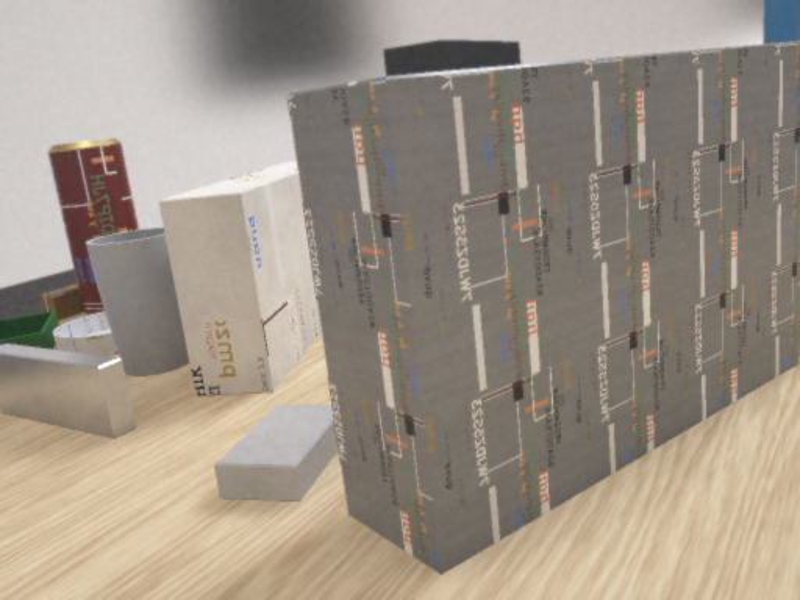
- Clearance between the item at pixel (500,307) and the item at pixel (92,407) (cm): 14.4
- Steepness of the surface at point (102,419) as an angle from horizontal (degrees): 89
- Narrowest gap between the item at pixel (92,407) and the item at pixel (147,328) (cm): 4.9
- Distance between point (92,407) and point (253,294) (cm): 9.0
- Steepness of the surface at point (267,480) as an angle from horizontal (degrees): 90
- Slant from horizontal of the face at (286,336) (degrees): 90
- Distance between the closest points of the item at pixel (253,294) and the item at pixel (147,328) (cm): 2.3
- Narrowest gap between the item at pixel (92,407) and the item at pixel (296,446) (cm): 7.7
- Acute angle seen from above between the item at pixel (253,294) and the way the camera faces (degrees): 10
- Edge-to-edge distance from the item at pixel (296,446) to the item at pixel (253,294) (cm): 5.4
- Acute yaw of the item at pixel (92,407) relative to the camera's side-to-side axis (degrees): 32
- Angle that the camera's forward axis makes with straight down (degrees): 76
